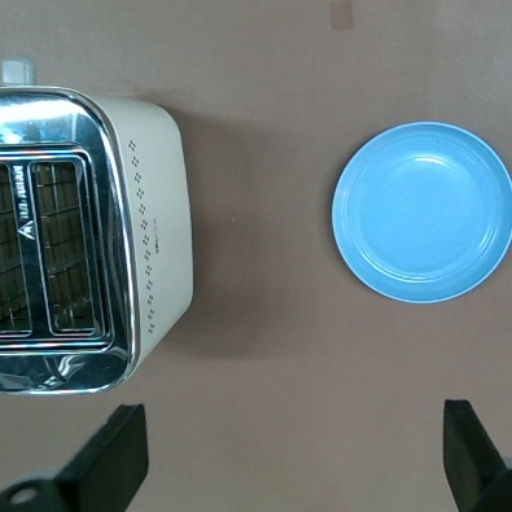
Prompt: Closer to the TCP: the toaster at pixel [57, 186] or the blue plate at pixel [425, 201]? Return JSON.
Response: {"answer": "toaster"}

